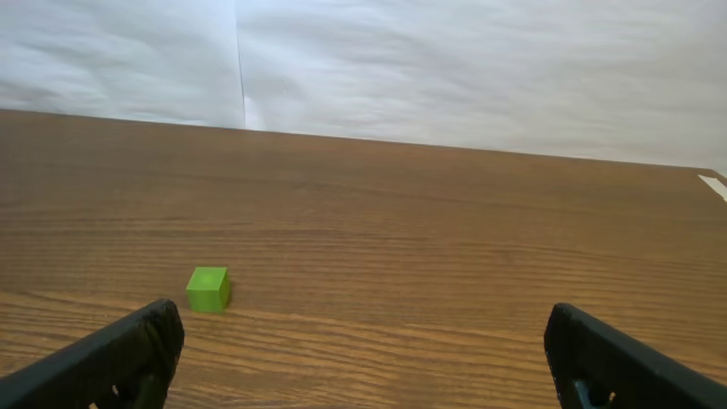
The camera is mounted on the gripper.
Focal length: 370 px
(1) Camera distance of pixel <695, 241>?
Solution: ~0.445 metres
(2) Camera distance of pixel <73, 101>?
Solution: ~0.635 metres
(3) Camera distance of pixel <452, 41>?
Solution: ~0.546 metres
(4) Camera distance of pixel <507, 275>?
Solution: ~0.371 metres
(5) Camera distance of pixel <617, 250>?
Solution: ~0.419 metres
(6) Camera distance of pixel <625, 325>?
Solution: ~0.326 metres
(7) What's the z-distance of pixel <541, 106> from the camera?
Solution: ~0.589 metres
(8) Quick check: how far is pixel <617, 250> from pixel <695, 241>?
Solution: ~0.116 metres
